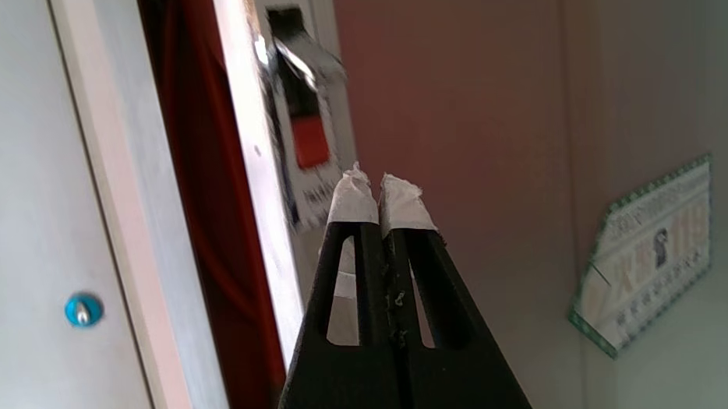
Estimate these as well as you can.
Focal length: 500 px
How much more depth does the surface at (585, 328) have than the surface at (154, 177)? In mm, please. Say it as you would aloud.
one hundred sixty-four millimetres
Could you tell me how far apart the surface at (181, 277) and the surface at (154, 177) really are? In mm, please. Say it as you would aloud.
one hundred millimetres
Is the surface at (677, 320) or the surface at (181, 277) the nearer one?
the surface at (181, 277)
